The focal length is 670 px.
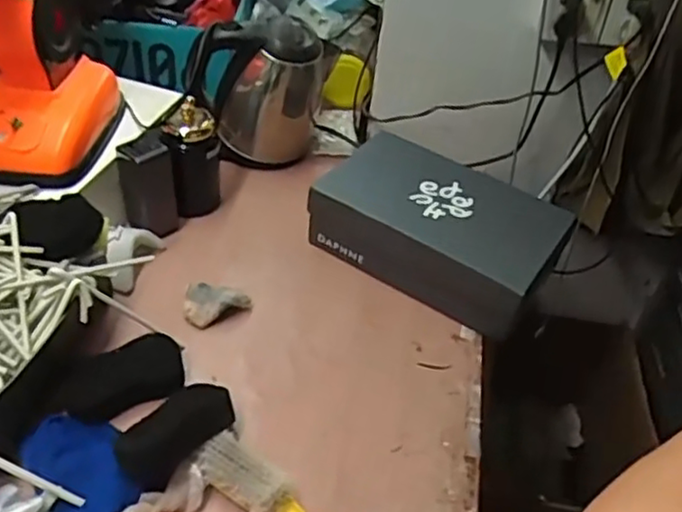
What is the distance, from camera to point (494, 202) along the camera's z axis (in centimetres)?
85.7

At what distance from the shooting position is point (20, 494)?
608 millimetres

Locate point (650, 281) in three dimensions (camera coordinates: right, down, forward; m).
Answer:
(0.546, 0.044, 1.190)

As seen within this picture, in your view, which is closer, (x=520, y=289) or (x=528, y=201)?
(x=520, y=289)

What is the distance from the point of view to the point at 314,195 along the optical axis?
2.797 feet

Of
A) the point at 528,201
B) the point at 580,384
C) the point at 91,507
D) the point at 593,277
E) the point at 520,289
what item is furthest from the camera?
the point at 580,384

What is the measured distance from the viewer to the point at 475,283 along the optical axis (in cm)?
78.4

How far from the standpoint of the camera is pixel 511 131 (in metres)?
1.026

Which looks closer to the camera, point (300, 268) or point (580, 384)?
point (300, 268)

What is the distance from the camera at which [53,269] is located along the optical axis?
0.670m

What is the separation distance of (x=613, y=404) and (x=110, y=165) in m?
0.953

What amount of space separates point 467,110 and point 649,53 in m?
0.248

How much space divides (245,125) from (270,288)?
28.9cm

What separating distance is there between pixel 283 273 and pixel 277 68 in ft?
0.940

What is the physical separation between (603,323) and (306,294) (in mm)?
669

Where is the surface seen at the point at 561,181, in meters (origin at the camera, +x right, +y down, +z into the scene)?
(0.339, -0.114, 1.032)

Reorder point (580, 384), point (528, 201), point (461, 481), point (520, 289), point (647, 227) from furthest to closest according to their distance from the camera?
1. point (580, 384)
2. point (647, 227)
3. point (528, 201)
4. point (520, 289)
5. point (461, 481)

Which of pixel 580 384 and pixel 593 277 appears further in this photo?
pixel 580 384

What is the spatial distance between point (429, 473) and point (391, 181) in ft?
1.185

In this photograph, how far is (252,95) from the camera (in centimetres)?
96.4

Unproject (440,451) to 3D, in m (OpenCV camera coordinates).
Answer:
(0.103, 0.202, 0.700)

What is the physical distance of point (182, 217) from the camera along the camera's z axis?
35.73 inches

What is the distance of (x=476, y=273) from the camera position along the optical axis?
0.772 metres
